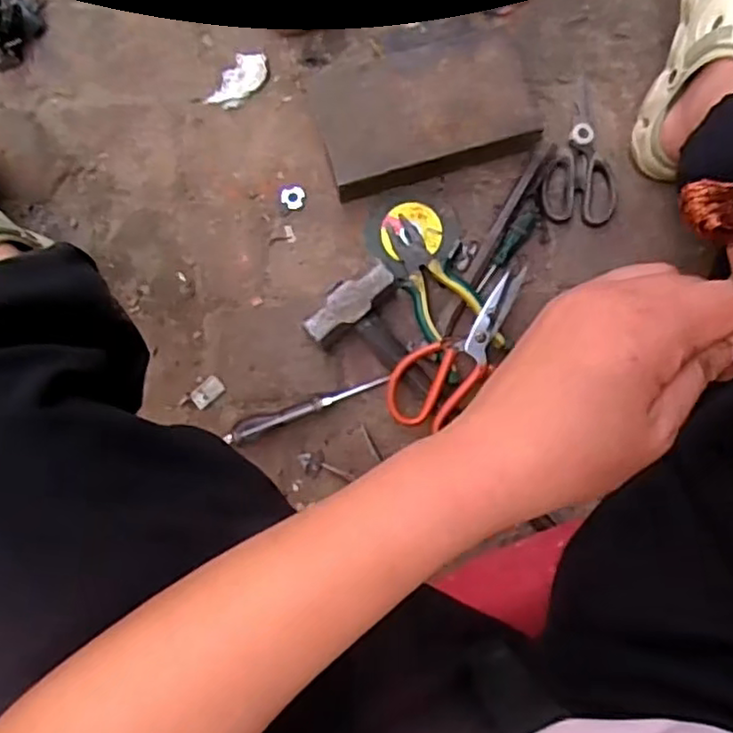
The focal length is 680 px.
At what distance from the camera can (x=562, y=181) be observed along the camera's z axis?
74.7 centimetres

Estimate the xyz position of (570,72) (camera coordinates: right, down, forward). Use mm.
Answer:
(224, -323, 743)

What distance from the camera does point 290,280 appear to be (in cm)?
74.6

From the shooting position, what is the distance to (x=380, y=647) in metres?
0.39

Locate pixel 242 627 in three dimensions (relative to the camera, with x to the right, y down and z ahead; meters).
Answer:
(-0.045, 0.095, 0.246)

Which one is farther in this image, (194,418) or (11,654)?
(194,418)

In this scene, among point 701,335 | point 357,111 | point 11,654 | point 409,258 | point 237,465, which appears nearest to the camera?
point 701,335

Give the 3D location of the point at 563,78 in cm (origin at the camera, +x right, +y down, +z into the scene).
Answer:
(21.6, -31.6, 74.2)

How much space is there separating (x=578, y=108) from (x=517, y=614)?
21.28 inches

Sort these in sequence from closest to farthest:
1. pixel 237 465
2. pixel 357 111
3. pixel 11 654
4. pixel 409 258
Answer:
pixel 11 654 → pixel 237 465 → pixel 357 111 → pixel 409 258

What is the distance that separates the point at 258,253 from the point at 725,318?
0.57 m

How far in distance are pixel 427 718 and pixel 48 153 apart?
0.68 meters

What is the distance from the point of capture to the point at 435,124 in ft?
2.28

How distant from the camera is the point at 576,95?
0.74m

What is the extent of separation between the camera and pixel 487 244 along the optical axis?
2.411ft

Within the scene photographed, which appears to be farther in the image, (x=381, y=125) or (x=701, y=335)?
(x=381, y=125)

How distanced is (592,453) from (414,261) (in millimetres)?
502

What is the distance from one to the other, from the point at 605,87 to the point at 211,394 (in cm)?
54.7

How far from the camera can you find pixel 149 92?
737mm

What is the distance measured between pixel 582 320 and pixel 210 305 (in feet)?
1.83

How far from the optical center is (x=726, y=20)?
624 millimetres

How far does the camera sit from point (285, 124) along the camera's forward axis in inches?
29.81

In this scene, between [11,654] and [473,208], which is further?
[473,208]
